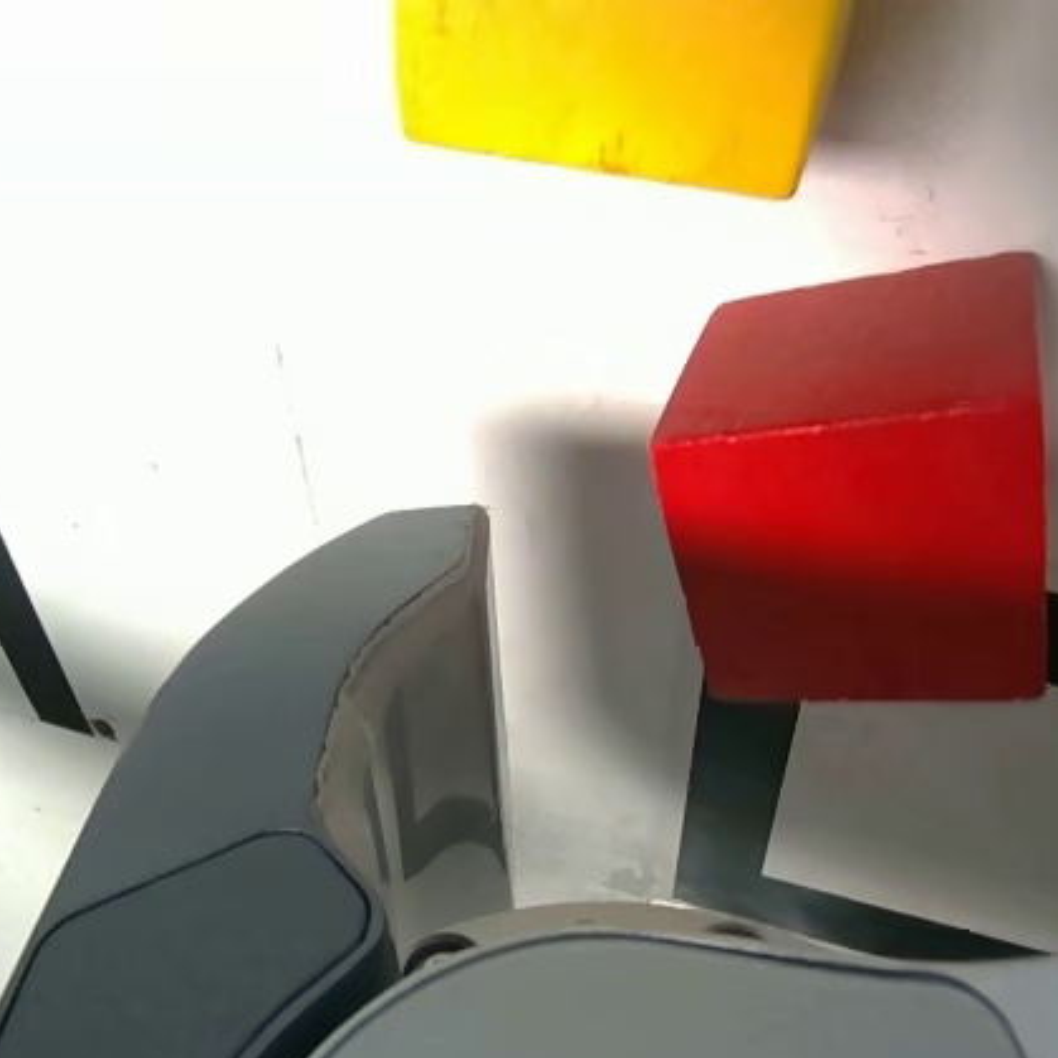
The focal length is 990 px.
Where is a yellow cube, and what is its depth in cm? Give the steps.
Position in the image: (614, 87)
Edges: (397, 99), (821, 99)
Span in pixels = 821 - 397 = 424 px
True span ~ 4.0 cm
Distance from the camera = focal length * true span / span in pixels = 990 * 4.0 / 424 = 9.3 cm
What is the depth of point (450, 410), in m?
0.168
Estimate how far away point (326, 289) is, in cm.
16.2
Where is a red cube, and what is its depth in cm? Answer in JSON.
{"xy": [859, 488], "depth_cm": 10.6}
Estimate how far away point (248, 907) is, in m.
0.070
